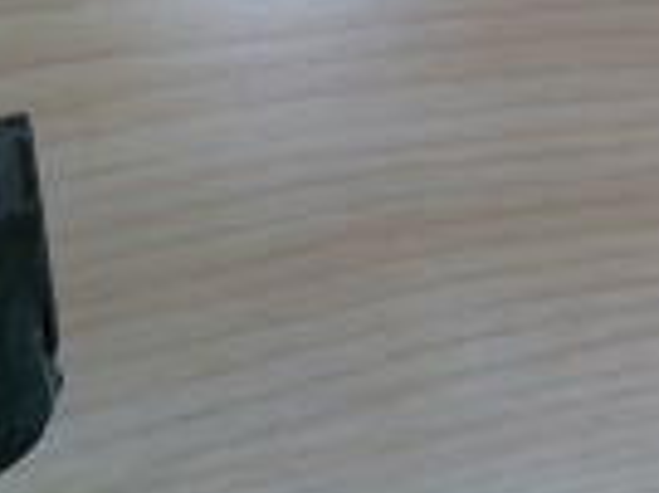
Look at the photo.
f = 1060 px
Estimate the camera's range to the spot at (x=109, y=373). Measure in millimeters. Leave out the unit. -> 143
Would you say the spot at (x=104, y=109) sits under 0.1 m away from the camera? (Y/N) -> N
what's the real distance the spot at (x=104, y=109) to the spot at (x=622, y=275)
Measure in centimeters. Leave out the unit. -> 8.6
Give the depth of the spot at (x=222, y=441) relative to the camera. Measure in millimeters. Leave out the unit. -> 139
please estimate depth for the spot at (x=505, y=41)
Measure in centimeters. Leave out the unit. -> 19.6
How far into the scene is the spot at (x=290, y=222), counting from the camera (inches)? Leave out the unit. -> 6.4
